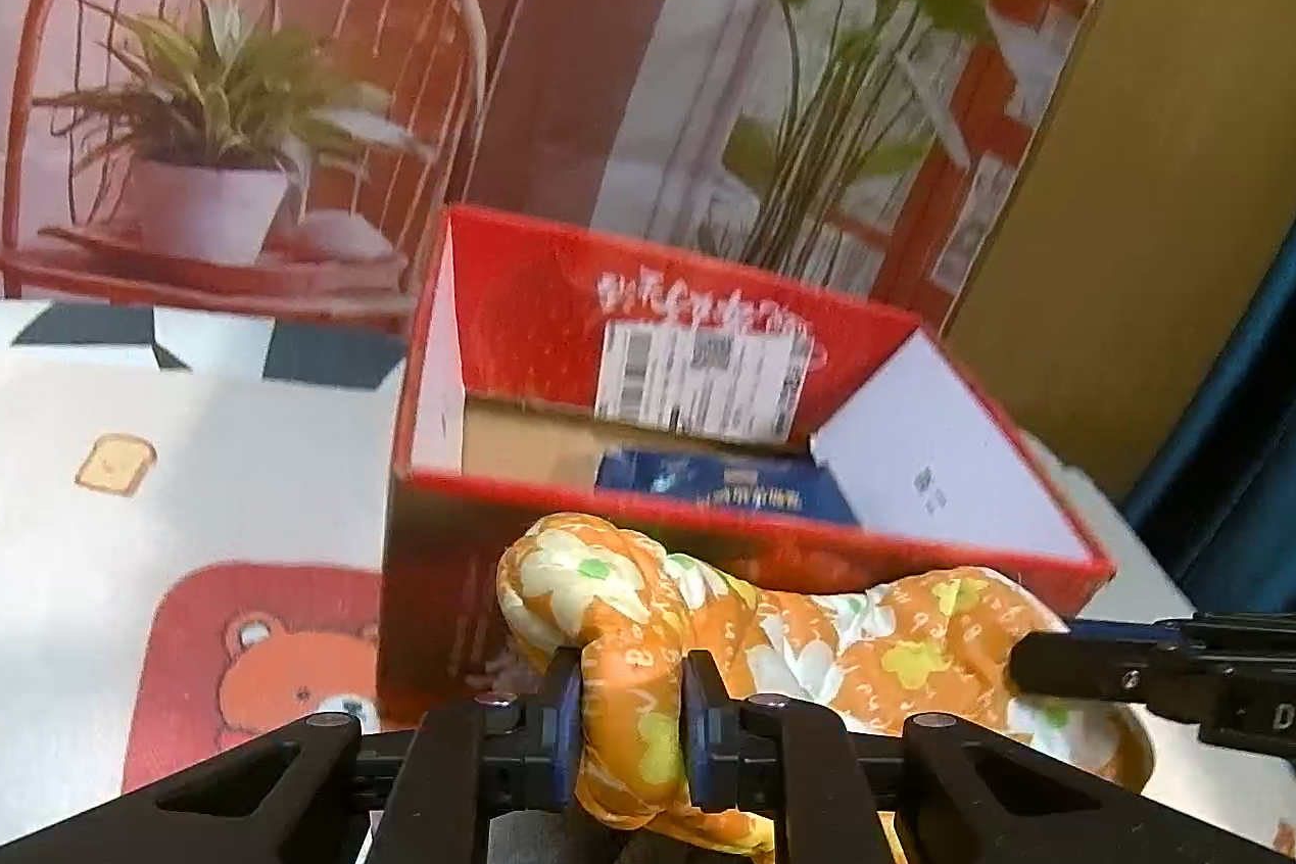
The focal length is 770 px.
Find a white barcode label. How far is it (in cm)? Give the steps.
Pixel: (673, 378)
Endpoints: (600, 374), (801, 387)
Size in the image = √((801 − 600)² + (387 − 374)²) = 201 px
True size ≈ 12.9 cm
Depth = focal length × true size / size in the image = 770 × 12.9 / 201 = 49.4 cm
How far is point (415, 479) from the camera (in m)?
0.212
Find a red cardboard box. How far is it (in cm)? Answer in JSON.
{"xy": [548, 340], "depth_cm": 43.3}
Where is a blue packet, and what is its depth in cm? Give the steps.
Pixel: (798, 488)
Endpoints: (600, 462), (841, 494)
Size in the image = √((841 − 600)² + (494 − 462)²) = 243 px
True size ≈ 13.5 cm
Depth = focal length × true size / size in the image = 770 × 13.5 / 243 = 42.8 cm
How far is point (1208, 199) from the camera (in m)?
0.558
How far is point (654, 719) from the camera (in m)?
0.133
